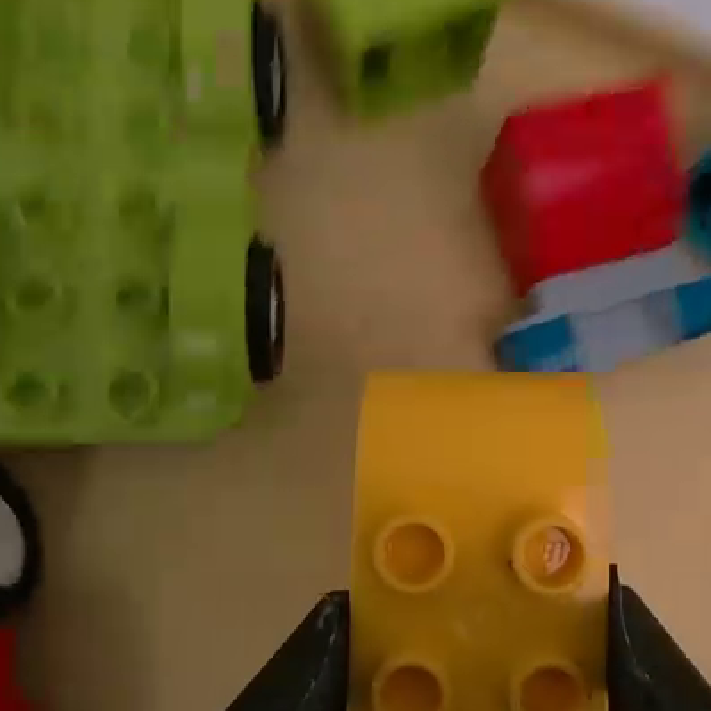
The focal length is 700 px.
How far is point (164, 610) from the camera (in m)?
0.127
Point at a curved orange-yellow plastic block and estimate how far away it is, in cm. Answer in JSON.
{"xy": [482, 523], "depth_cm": 8.5}
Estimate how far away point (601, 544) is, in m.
0.085
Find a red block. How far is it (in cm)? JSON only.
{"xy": [583, 177], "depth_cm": 12.2}
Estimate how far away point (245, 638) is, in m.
0.127
